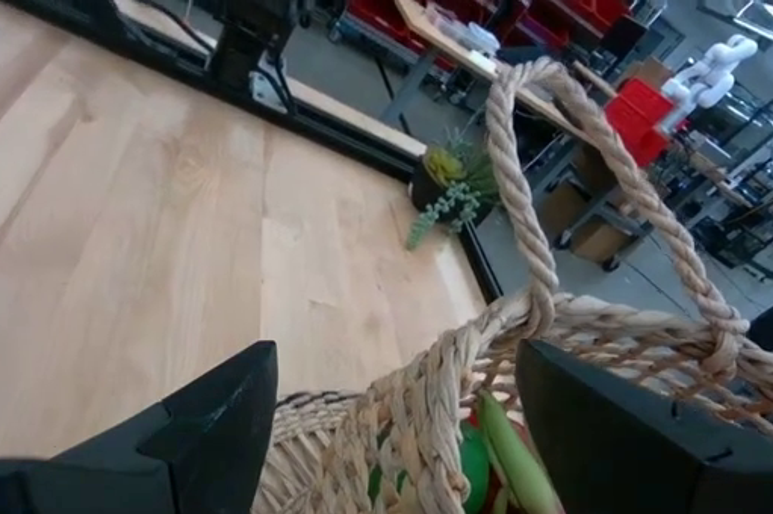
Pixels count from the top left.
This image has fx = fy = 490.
Straight-line distance, gripper fingertips to the basket handle near (543, 73)? In cm, please. Roughly is fine.
That's about 18 centimetres.

